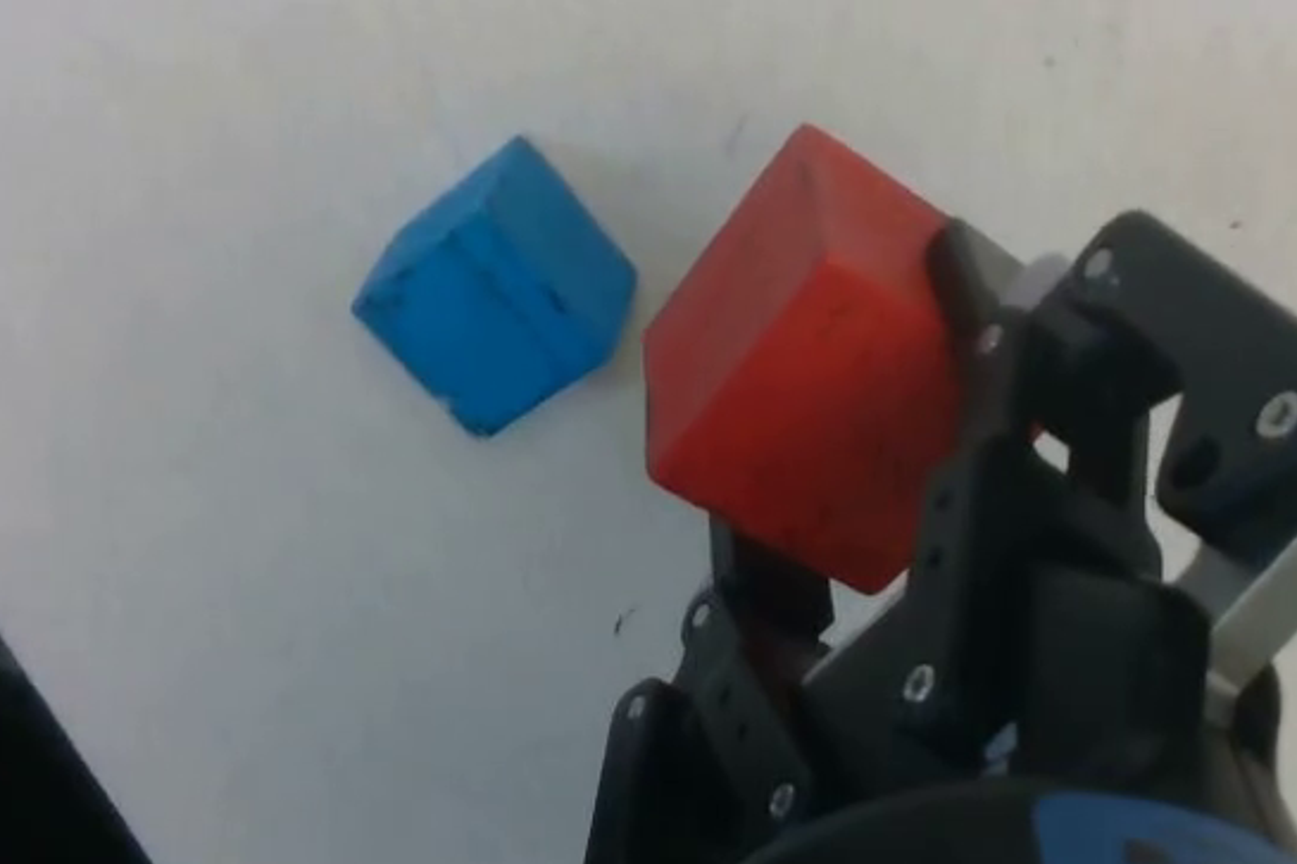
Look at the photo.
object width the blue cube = 6.6 cm
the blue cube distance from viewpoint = 36.5 cm
